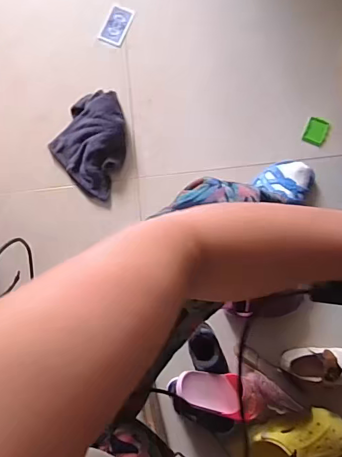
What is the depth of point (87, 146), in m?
0.85
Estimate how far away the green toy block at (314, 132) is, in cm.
85.6
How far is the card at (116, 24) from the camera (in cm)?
90.1
